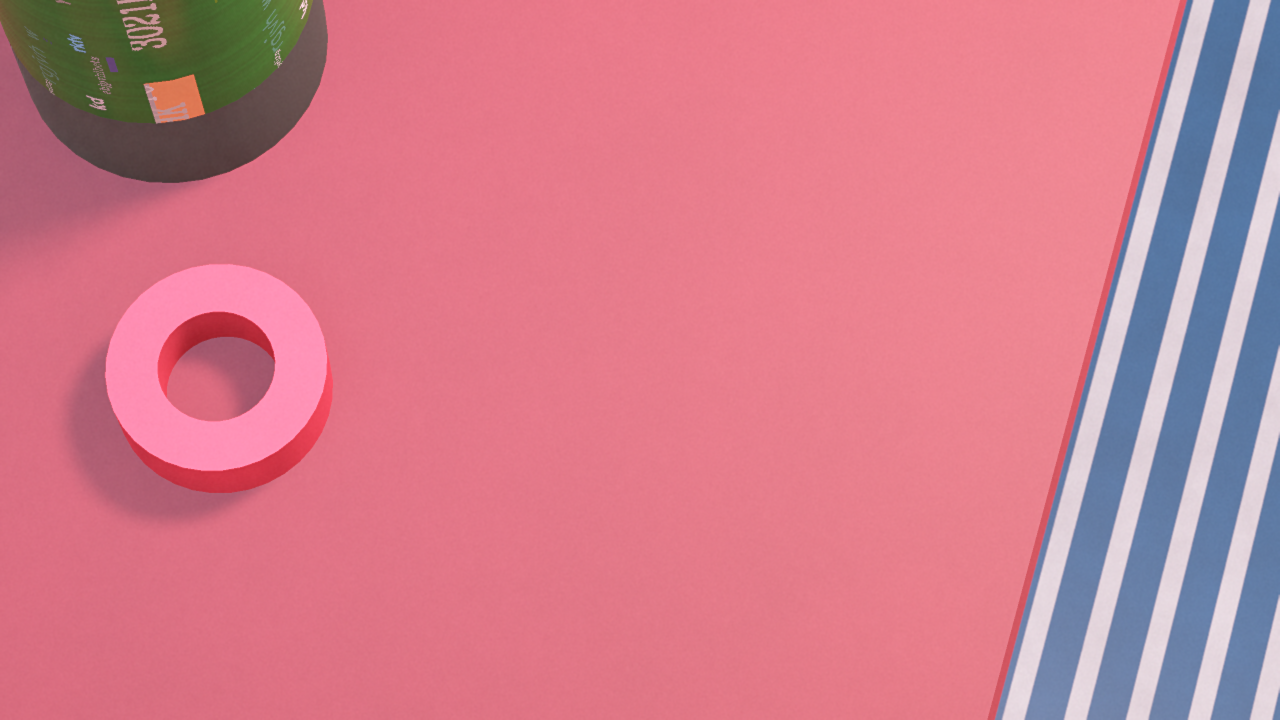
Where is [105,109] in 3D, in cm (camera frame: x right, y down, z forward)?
(-14.5, -6.8, 86.6)

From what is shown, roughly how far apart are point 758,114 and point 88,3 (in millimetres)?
206

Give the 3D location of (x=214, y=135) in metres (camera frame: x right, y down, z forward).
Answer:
(-0.118, -0.062, 0.886)

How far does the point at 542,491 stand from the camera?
87.6 centimetres

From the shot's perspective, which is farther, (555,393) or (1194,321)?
(1194,321)

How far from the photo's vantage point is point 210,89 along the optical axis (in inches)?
33.87

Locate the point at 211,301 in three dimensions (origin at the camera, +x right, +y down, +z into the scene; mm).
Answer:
(-117, -16, 875)

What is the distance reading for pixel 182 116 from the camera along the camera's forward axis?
86.9 cm

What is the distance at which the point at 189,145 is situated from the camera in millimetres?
887

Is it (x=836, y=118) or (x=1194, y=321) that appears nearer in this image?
(x=836, y=118)

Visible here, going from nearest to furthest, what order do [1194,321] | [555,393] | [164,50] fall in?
[164,50] → [555,393] → [1194,321]

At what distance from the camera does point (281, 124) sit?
906mm

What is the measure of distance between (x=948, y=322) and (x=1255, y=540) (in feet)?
3.337

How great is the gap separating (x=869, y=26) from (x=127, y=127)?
0.216 metres

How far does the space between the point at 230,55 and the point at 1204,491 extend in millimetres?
1129

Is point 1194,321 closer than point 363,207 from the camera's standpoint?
No

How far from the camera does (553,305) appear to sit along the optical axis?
89.5 centimetres

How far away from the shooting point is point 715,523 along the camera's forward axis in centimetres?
87.2

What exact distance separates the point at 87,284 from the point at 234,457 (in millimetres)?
76

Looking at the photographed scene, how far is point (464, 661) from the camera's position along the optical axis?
858mm

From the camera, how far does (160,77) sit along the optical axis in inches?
33.29

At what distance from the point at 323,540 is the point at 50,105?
14.3cm

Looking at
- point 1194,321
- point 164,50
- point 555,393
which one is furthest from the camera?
point 1194,321
